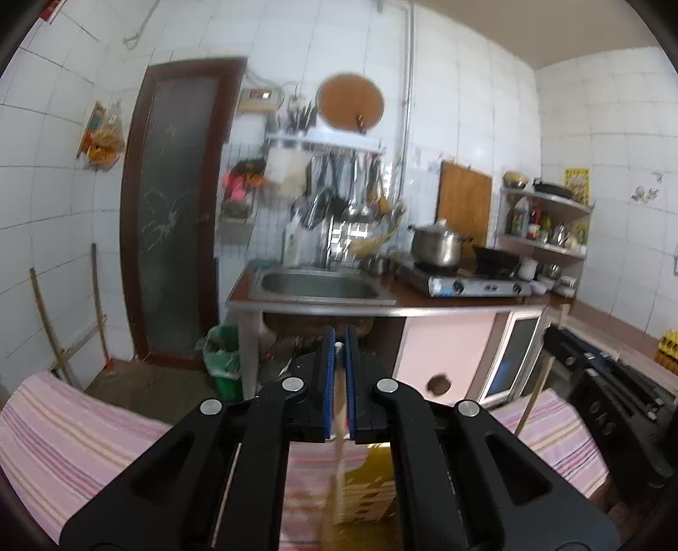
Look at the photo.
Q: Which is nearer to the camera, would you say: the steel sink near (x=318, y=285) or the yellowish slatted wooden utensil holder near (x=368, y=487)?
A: yellowish slatted wooden utensil holder
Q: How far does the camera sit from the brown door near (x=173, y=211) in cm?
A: 117.9
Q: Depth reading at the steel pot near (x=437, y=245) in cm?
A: 106.6
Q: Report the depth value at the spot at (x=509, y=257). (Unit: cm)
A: 113.6
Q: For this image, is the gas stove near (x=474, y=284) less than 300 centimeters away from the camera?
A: yes
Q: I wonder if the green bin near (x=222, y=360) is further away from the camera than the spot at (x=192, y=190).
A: no
